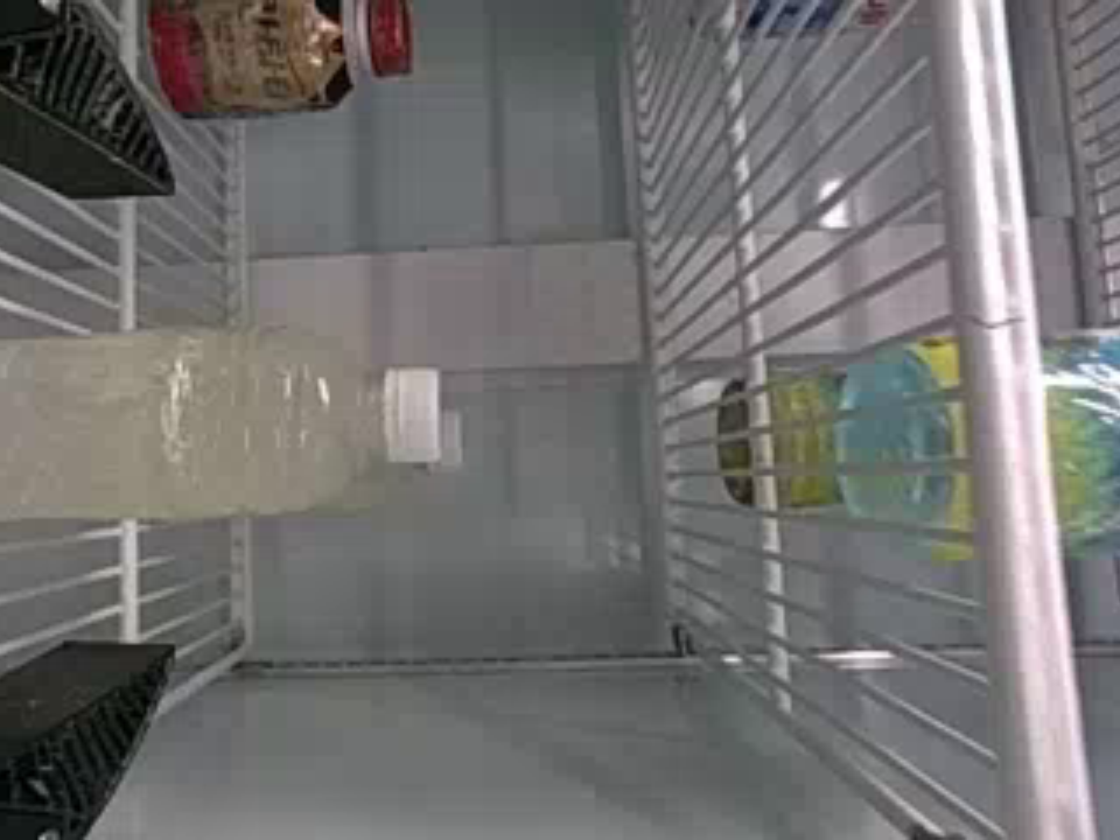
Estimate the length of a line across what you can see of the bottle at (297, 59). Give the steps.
Physical size ≈ 12.7 cm
Edges: (155, 59), (411, 59)
Size in the image = 411 - 155 = 256 px
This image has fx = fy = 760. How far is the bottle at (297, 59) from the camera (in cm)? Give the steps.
Depth = focal length · physical size / size in the image = 760 · 12.7 / 256 = 37.7 cm
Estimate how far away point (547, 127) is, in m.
0.538
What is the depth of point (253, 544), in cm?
52.3
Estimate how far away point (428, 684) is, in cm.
44.3
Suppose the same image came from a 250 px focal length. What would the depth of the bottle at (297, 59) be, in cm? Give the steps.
Depth = focal length · physical size / size in the image = 250 · 12.7 / 256 = 12.4 cm
